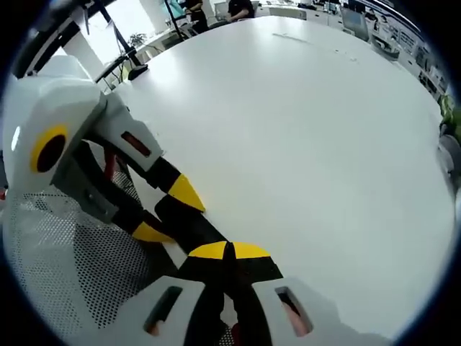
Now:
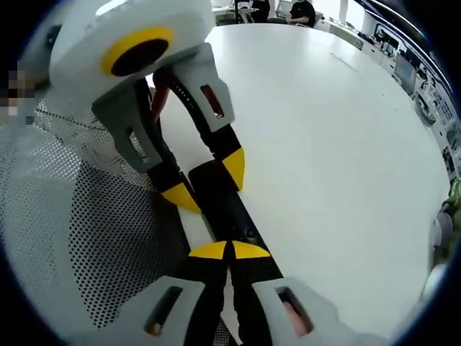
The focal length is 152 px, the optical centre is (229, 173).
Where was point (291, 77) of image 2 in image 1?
[239, 74]
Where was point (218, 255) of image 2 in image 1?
on the gripper
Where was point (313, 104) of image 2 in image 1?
[267, 91]
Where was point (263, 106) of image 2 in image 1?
[215, 115]
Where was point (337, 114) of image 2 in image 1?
[296, 92]
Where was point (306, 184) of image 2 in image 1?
[277, 180]
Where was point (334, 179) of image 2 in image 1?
[310, 162]
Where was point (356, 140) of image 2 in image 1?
[326, 110]
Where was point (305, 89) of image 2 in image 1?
[255, 80]
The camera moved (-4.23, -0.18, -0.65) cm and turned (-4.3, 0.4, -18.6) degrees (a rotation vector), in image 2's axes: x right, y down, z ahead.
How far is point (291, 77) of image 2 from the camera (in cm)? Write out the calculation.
Same point in image 1: (239, 74)
Lens distortion: too large to triangulate
Depth ≈ 24.2 cm
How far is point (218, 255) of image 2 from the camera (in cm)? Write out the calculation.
Same point in image 1: it moves with the camera, so can't triangulate
Depth ≈ 8.9 cm
